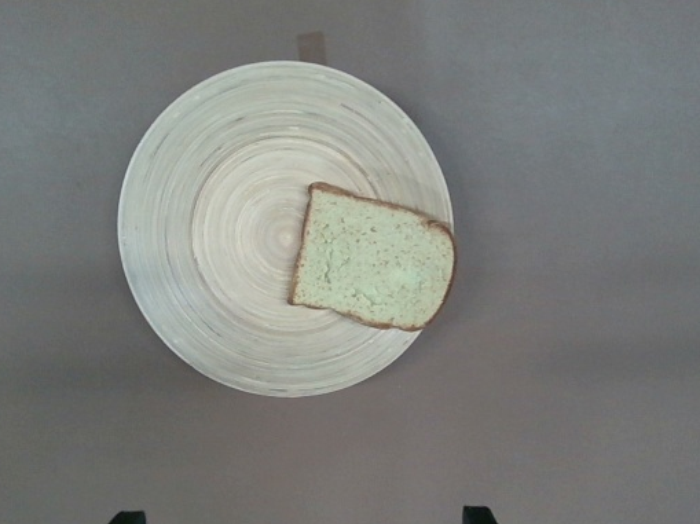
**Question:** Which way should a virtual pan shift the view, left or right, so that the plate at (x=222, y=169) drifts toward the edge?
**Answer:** right

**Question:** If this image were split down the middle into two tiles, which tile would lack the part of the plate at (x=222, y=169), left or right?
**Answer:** right

